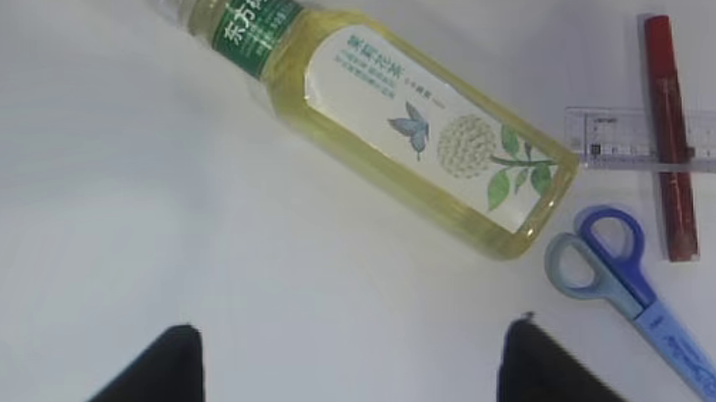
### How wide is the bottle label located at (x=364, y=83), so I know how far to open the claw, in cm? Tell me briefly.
The bottle label located at (x=364, y=83): about 4.1 cm.

